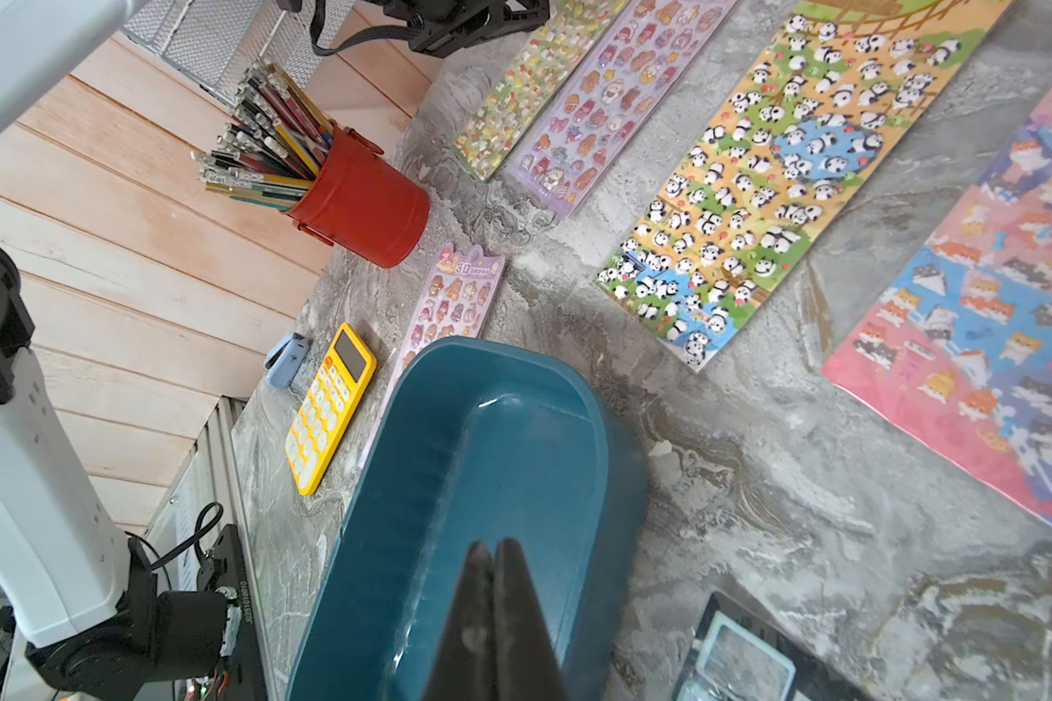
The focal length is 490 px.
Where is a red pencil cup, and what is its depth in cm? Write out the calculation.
Position in the image: (363, 209)
Opposite edges: (319, 175), (422, 232)
Apparent span = √((422 − 319)² + (232 − 175)²) = 118 px
Real span ≈ 11.2 cm
Depth = focal length × real span ÷ apparent span = 490 × 11.2 ÷ 118 = 46.5 cm
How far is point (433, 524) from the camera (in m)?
0.335
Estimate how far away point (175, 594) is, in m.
0.421
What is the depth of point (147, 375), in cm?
65.9
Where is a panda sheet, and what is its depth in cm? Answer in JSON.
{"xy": [880, 37], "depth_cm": 25.6}
